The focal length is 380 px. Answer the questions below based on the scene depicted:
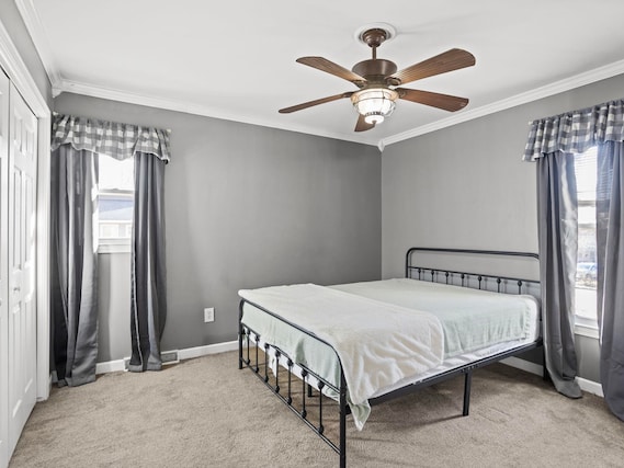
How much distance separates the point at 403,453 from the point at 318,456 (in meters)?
0.48

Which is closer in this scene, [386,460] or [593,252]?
[386,460]

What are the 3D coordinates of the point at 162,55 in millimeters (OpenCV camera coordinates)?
(-1054, -1264, 2691)

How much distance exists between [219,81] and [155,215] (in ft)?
4.31

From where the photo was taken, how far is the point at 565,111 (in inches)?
123

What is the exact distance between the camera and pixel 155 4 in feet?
6.93

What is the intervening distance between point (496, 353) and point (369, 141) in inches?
120

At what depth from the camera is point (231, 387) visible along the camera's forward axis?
9.99 ft

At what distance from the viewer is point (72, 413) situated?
262 cm

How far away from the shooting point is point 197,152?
3772 mm

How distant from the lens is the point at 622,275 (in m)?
2.62

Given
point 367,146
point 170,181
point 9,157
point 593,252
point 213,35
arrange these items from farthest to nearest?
point 367,146 > point 170,181 > point 593,252 > point 213,35 > point 9,157

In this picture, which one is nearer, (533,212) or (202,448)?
(202,448)

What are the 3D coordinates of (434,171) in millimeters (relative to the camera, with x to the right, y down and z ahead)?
(1395, -711, 4302)

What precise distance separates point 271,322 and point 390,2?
2119 millimetres

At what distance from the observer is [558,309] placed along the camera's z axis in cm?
304

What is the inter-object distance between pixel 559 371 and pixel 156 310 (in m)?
3.42

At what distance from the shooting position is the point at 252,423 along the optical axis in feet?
8.19

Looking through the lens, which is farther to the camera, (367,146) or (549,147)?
(367,146)

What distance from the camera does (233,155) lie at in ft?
13.0

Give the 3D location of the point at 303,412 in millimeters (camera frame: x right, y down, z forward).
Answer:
(-56, 1141, 2427)

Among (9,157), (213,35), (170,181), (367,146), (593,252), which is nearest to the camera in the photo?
(9,157)

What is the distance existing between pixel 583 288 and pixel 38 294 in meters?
4.22
